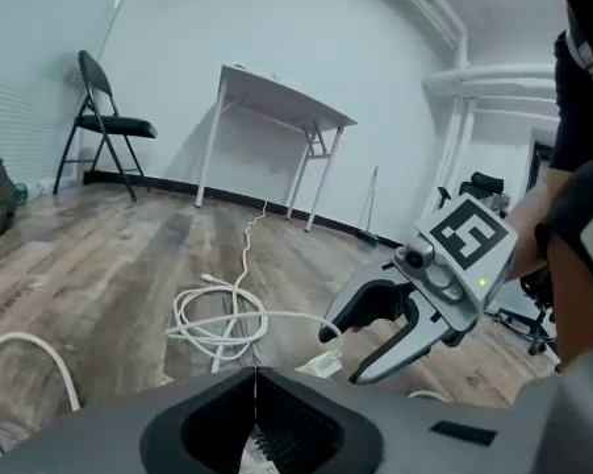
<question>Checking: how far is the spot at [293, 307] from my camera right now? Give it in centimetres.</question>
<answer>40.2</answer>
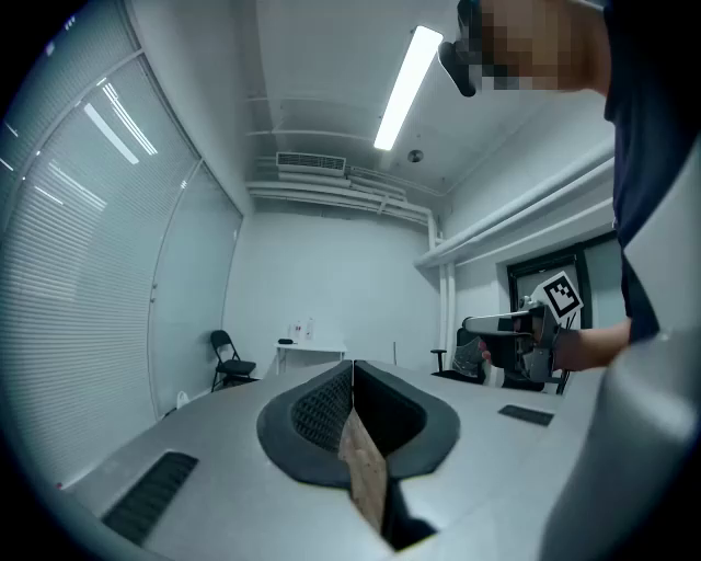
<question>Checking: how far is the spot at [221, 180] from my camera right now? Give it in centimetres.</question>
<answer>143.3</answer>
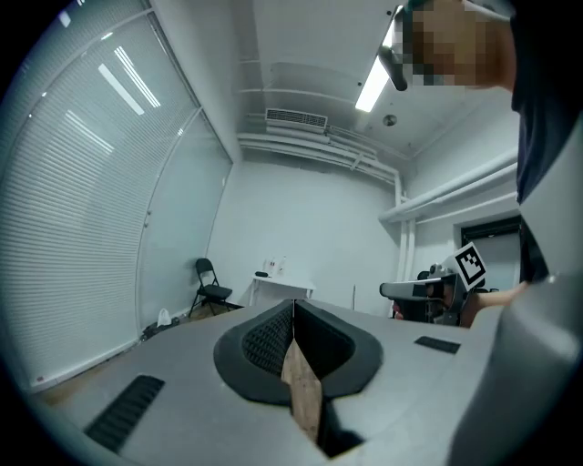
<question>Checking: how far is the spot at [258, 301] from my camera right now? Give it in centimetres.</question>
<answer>208.3</answer>
